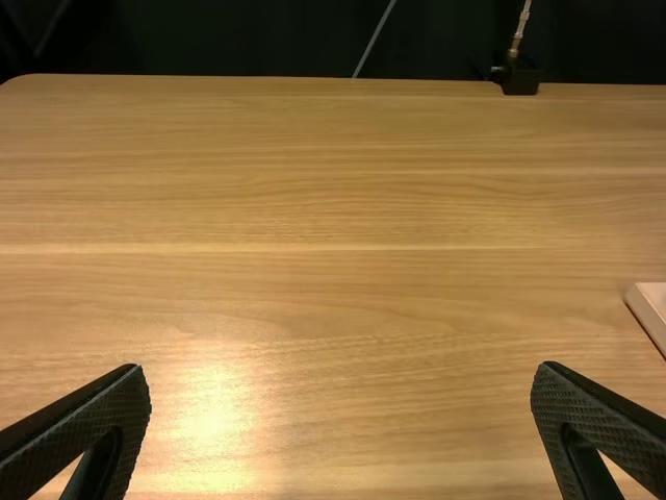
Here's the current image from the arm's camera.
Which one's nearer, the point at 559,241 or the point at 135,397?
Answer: the point at 135,397
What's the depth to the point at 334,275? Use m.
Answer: 0.291 metres
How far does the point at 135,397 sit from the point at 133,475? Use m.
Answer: 0.150 metres
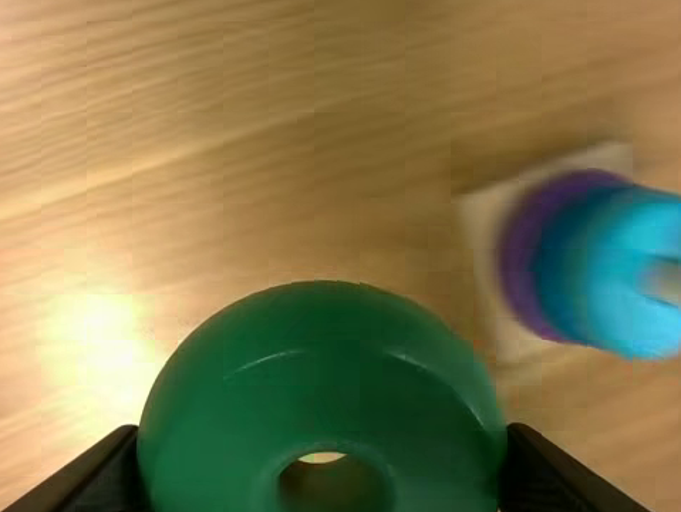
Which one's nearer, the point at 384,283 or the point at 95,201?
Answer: the point at 95,201
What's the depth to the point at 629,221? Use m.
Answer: 0.197 metres
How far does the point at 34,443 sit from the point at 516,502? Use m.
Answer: 0.238 metres
